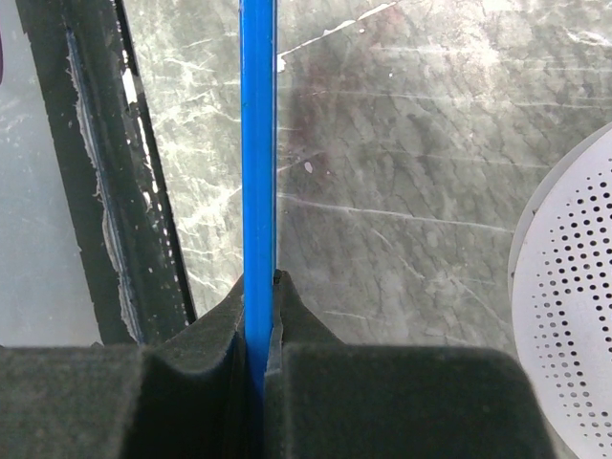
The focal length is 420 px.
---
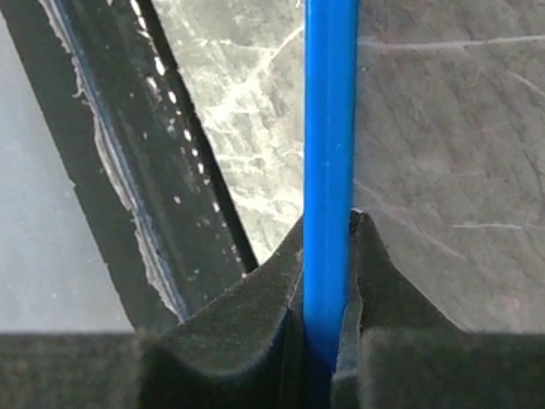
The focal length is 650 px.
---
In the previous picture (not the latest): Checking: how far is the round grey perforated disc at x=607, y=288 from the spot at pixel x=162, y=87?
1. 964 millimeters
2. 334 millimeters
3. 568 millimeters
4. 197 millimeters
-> 2
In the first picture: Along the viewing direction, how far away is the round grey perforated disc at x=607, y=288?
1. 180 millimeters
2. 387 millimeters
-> 1
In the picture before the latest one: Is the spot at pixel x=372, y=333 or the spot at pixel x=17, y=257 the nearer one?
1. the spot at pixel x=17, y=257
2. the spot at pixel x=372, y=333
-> 2
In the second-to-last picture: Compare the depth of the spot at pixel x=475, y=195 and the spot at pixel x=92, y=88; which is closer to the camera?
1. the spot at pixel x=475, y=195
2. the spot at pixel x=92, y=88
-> 1
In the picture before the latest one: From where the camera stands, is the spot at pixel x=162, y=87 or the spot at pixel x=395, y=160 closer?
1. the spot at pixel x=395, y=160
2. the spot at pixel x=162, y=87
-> 1
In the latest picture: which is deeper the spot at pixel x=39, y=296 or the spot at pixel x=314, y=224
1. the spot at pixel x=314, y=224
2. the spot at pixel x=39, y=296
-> 2
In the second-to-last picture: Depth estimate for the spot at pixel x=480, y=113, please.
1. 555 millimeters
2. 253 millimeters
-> 2
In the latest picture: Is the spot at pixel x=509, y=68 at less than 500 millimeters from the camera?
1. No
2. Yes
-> 2
